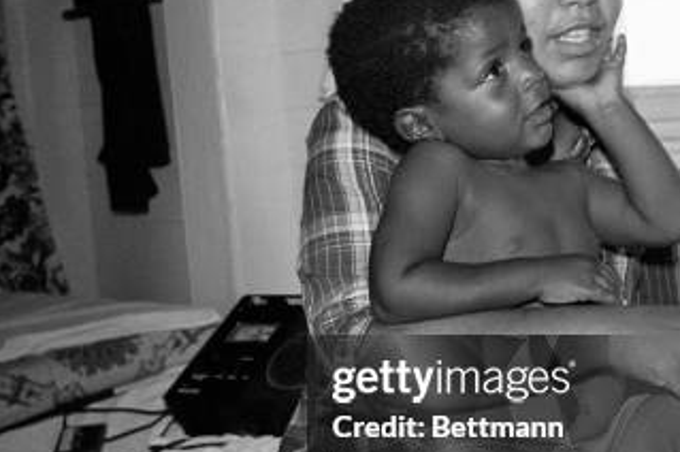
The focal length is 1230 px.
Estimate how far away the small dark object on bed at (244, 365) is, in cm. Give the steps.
Edge pixels: (165, 393), (301, 392)
Real span ≈ 20.5 cm
Apparent span = √((301 − 165)² + (393 − 392)²) = 136 px
Depth = focal length × real span / apparent span = 1230 × 20.5 / 136 = 185.4 cm
